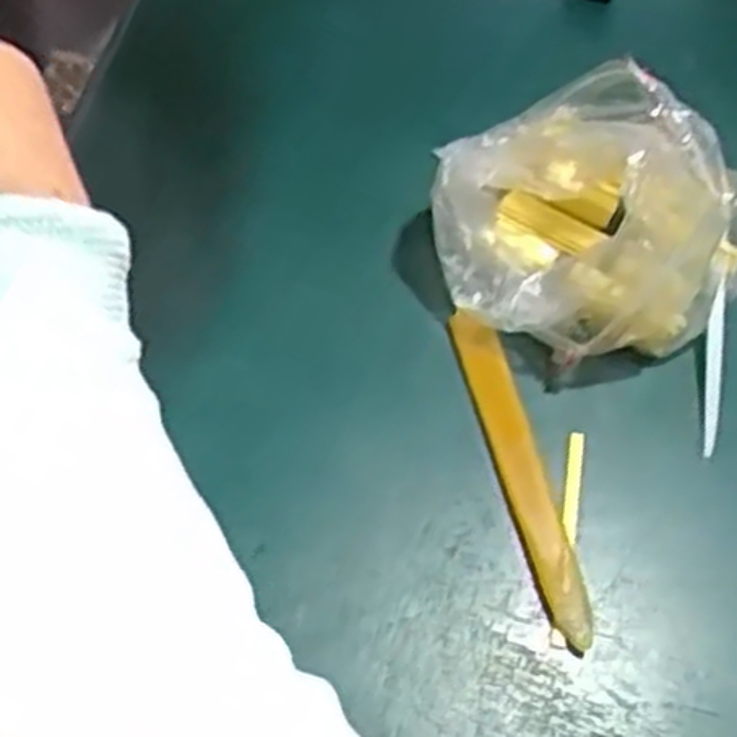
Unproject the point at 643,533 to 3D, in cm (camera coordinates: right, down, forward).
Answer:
(11.6, 7.0, 47.0)

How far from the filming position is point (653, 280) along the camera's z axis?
1.603ft

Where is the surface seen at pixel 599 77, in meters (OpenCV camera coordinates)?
(0.103, -0.130, 0.511)

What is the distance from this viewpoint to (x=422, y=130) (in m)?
0.567

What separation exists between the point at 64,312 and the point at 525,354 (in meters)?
0.315

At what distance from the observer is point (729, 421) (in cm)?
49.6

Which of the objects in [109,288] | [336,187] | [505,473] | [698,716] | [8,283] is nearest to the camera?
[8,283]

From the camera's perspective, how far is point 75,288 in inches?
8.44

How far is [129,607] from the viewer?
209 millimetres

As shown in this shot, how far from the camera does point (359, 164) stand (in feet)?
1.823

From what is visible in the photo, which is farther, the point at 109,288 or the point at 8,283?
the point at 109,288

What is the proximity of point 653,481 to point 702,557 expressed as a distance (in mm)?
40

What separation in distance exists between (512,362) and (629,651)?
137 mm

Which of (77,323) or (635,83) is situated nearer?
(77,323)

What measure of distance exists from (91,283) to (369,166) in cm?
35.1

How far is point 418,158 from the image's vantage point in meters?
0.558

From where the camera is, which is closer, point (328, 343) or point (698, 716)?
point (698, 716)

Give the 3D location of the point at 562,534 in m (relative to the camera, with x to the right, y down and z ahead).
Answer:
(0.081, 0.069, 0.462)

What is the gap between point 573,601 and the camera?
1.457ft

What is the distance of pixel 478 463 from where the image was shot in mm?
482

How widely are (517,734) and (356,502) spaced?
4.48 inches

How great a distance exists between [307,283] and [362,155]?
0.075 m

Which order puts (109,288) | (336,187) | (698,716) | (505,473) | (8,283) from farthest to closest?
(336,187) > (505,473) > (698,716) > (109,288) > (8,283)
